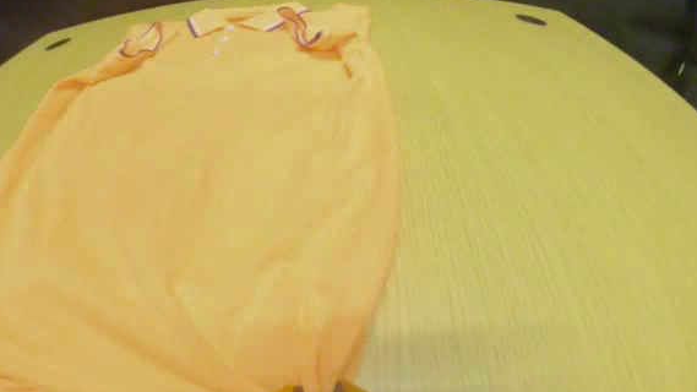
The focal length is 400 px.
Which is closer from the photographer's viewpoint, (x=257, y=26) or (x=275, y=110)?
(x=275, y=110)

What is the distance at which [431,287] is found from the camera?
18.7 centimetres

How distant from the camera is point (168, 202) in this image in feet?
0.74

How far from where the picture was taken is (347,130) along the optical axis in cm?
28.3

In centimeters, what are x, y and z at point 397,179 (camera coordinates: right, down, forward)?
(3.1, -1.2, 24.4)

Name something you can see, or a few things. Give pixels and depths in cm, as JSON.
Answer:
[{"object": "tabletop", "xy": [582, 218], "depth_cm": 22.3}]

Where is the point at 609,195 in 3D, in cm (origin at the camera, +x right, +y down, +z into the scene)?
(19.3, -0.6, 24.1)

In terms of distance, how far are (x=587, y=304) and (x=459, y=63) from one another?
30.7 centimetres

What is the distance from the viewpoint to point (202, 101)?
314 mm

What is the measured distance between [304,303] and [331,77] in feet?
0.81

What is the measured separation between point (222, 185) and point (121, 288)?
9.7cm

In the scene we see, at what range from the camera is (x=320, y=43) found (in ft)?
1.19

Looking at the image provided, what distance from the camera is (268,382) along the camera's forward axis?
14.6 cm

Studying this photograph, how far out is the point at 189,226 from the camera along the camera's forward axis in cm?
21.3

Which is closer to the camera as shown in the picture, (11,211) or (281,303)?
(281,303)

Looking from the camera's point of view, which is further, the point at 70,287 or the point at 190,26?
the point at 190,26

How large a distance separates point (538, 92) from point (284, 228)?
0.979 feet

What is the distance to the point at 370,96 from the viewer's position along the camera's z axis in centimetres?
31.8
